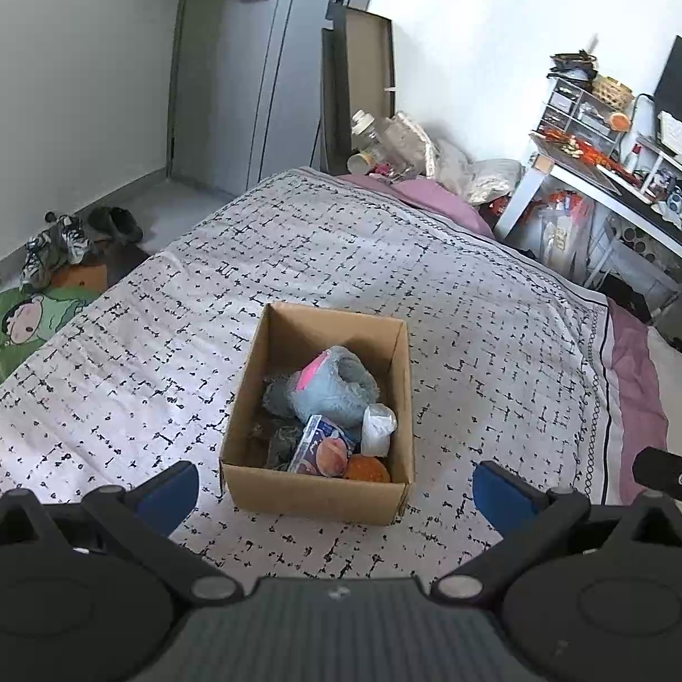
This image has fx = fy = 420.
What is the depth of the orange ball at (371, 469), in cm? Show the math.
Actual span ≈ 3.8 cm
Opposite edges: (347, 466), (387, 471)
Span in pixels = √((387 − 347)² + (471 − 466)²) = 40 px
Distance from the camera = focal length × actual span / span in pixels = 420 × 3.8 / 40 = 39.9 cm
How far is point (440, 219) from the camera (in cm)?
83.7
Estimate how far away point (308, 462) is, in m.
0.349
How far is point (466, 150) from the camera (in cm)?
114.8
